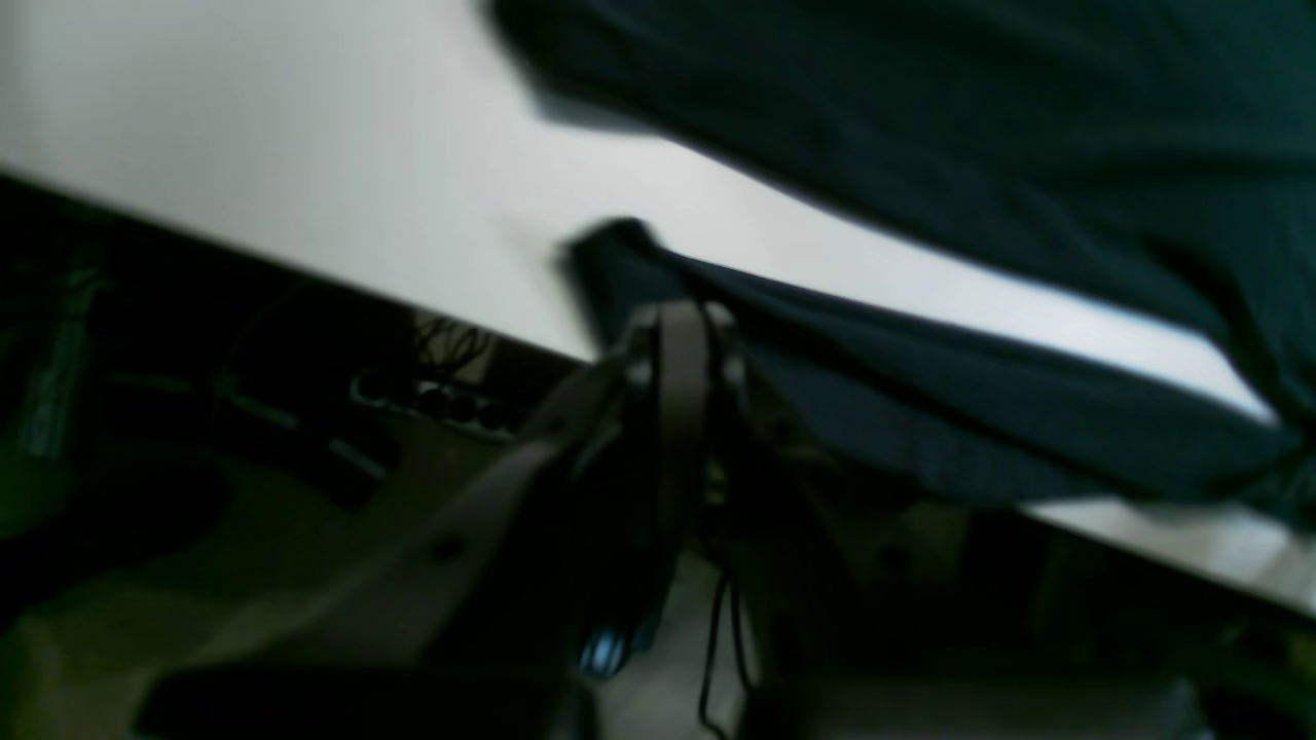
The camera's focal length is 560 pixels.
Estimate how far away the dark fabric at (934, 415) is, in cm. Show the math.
True size: about 6.1 cm
Endpoints: (914, 482), (961, 329)
Size in the image = sqrt((961 - 914)^2 + (482 - 329)^2) = 160 px
Distance from the camera = focal length * true size / size in the image = 560 * 6.1 / 160 = 21.4 cm
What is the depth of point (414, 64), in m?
0.153
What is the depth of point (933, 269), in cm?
20.4
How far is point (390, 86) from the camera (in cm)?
15.2
